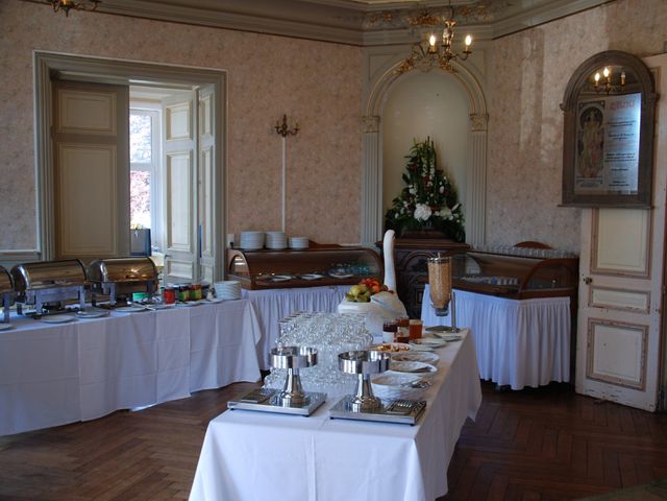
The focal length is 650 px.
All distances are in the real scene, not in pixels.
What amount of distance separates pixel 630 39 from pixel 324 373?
13.4ft

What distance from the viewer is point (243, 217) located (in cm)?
687

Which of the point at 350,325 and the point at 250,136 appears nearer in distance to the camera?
the point at 350,325

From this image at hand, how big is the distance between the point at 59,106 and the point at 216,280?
90.2 inches

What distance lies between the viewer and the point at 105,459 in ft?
12.6

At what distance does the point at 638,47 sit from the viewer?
512 centimetres

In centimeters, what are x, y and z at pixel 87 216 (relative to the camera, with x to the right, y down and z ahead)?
(-250, -34, 659)

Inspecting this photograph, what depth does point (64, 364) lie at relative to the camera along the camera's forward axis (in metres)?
4.25

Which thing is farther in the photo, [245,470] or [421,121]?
[421,121]

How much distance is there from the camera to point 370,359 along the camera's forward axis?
2.46 meters

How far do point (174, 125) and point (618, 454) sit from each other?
561 centimetres

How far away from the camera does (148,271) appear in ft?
16.7

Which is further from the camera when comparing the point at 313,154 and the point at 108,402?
the point at 313,154

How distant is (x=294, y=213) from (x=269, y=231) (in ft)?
1.15

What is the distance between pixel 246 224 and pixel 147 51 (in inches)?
77.4

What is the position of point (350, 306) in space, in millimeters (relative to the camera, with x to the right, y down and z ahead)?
(100, 323, 3756)

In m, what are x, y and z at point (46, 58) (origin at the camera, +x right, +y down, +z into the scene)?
(-2.59, -1.72, 5.84)

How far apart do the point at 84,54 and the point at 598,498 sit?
5.47 metres

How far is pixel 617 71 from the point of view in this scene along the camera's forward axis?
5098 mm

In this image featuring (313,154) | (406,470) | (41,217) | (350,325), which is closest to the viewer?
(406,470)

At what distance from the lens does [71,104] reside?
6.46 meters

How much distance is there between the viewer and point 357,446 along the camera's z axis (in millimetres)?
2217

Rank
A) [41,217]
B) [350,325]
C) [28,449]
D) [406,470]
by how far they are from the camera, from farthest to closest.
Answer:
[41,217], [28,449], [350,325], [406,470]
